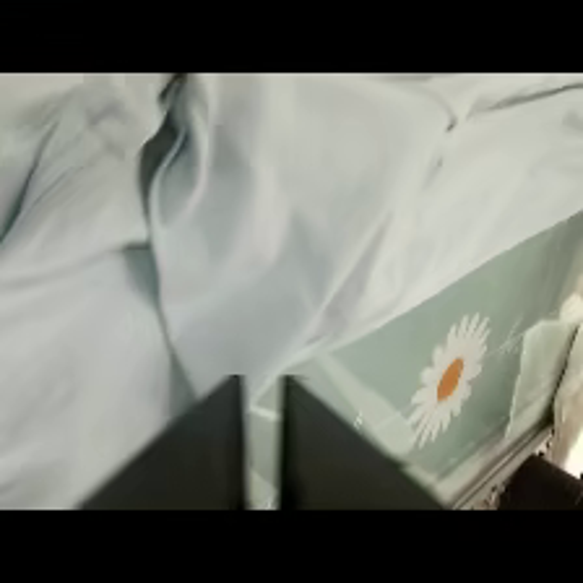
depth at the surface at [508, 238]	0.486 m
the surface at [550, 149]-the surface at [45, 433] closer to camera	The surface at [45, 433]
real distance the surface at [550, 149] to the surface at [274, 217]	0.296 m
